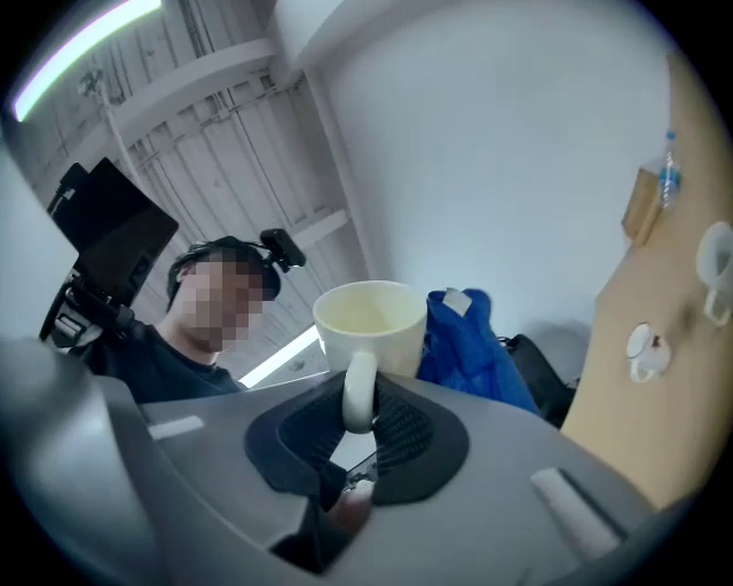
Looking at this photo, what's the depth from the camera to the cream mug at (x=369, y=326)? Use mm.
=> 138 mm
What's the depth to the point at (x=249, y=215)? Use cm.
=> 138.6 cm
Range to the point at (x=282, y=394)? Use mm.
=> 69 mm
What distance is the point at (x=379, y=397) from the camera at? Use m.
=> 0.084 m
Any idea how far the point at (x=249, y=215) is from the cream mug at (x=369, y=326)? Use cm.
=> 181.5 cm
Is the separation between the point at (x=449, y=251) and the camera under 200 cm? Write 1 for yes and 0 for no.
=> 1
